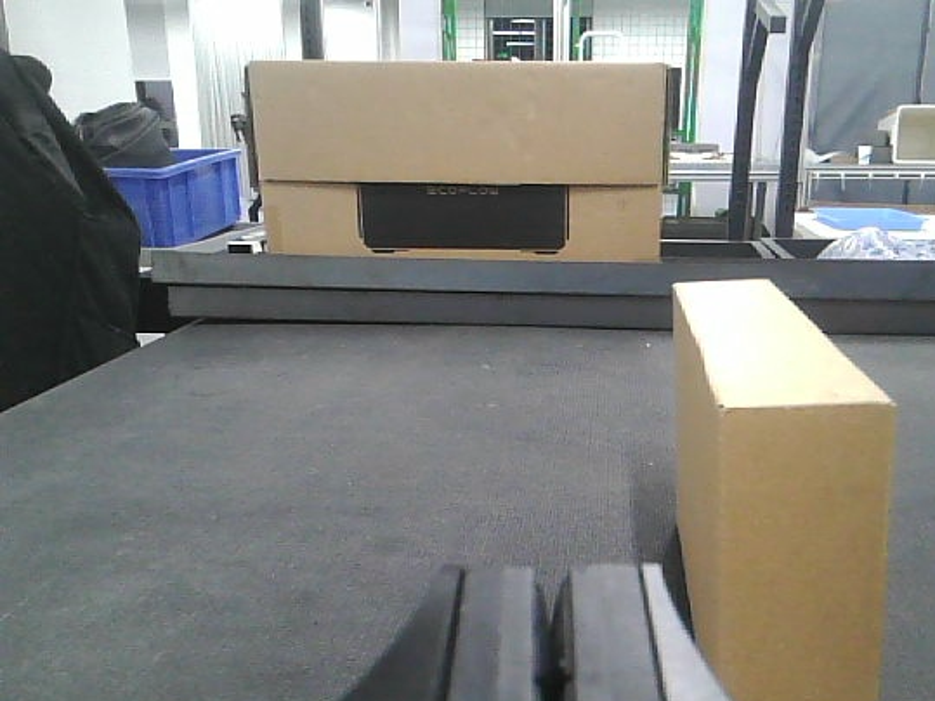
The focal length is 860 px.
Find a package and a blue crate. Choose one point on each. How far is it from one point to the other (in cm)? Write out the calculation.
Package: pixel (387, 157), depth ~ 97.3 cm
Blue crate: pixel (183, 200), depth ~ 163.5 cm
Offset across the image ~ 51.5 cm
Depth offset = 163.5 - 97.3 = 66.2 cm
Distance = sqrt(offset across the image**2 + depth offset**2) = sqrt(51.5**2 + 66.2**2) = 83.9 cm
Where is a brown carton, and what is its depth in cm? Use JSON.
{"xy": [784, 425], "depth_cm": 26.9}
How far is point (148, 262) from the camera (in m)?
1.234
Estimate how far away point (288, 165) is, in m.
0.977
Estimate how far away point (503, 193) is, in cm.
98.6
